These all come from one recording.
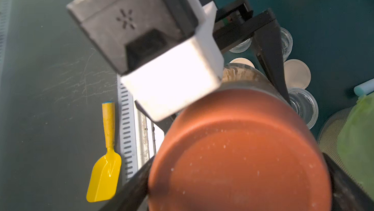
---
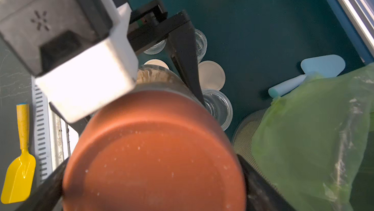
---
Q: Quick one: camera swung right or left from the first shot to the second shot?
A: right
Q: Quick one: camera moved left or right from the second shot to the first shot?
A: left
